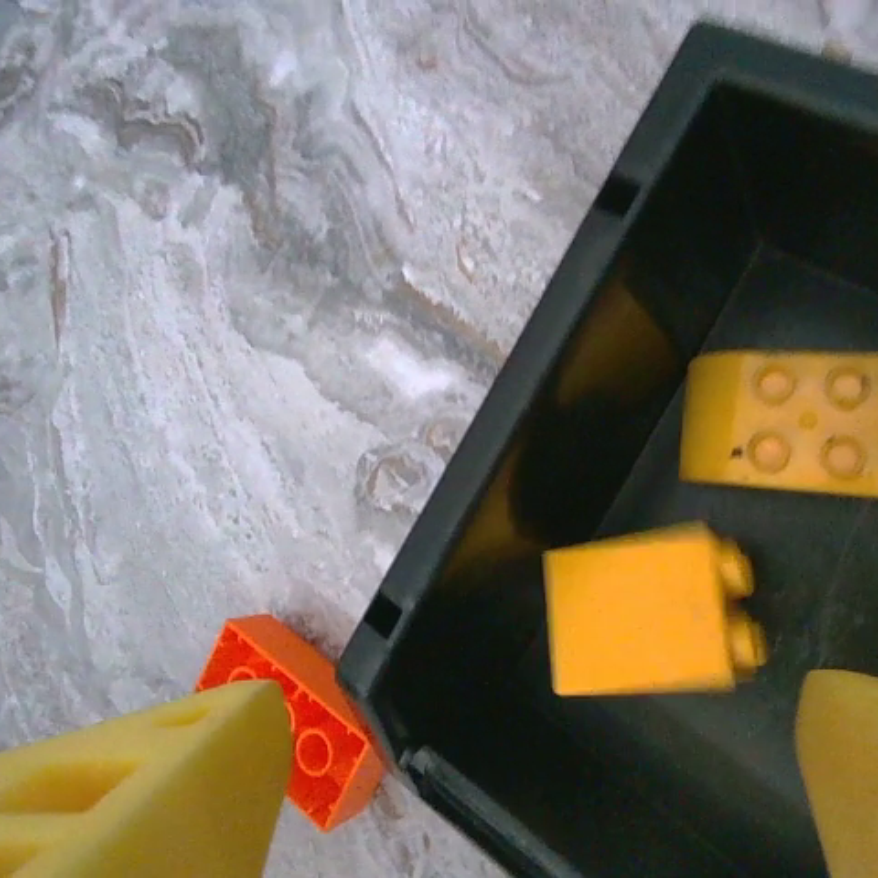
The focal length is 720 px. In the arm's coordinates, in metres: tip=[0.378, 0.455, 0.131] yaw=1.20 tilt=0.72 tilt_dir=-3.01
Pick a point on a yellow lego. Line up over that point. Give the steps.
Yellow lego: at (653, 610)
Spot straight below the gripper: (660, 654)
Offset right in the image ≈ -0.001 m
Offset up in the image ≈ 0.009 m
Image right, in the arm's axes = (cos(yaw), sin(yaw)) = (cos(1.20), sin(1.20)) = (0.362, 0.932)
Image up, in the arm's axes = (-sin(yaw), cos(yaw)) = (-0.932, 0.362)
Move = offset right × image right + offset up × image up = -0.001 × (0.362, 0.932) + 0.009 × (-0.932, 0.362) = (-0.009, 0.002) m
Goal = tip + move = (0.378, 0.455) + (-0.009, 0.002) = (0.369, 0.457) m
Length of the move = √((-0.009)² + 0.002²) = 0.009 m
Lined up before the move (within 0.02 m)? 0.009 < 0.02, so yes
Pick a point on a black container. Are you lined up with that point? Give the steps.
Black container: at (496, 458)
Spot straight below the gripper: (660, 654)
Offset right in the image ≈ -0.020 m
Offset up in the image ≈ 0.038 m
Image right, in the arm's axes = (cos(yaw), sin(yaw)) = (cos(1.20), sin(1.20)) = (0.362, 0.932)
Image up, in the arm's axes = (-sin(yaw), cos(yaw)) = (-0.932, 0.362)
Move = offset right × image right + offset up × image up = -0.020 × (0.362, 0.932) + 0.038 × (-0.932, 0.362) = (-0.043, -0.005) m
Goal = tip + move = (0.378, 0.455) + (-0.043, -0.005) = (0.335, 0.450) m
Length of the move = √((-0.043)² + (-0.005)²) = 0.043 m
Lined up (within 0.02 m)? 0.043 ≥ 0.02, so no
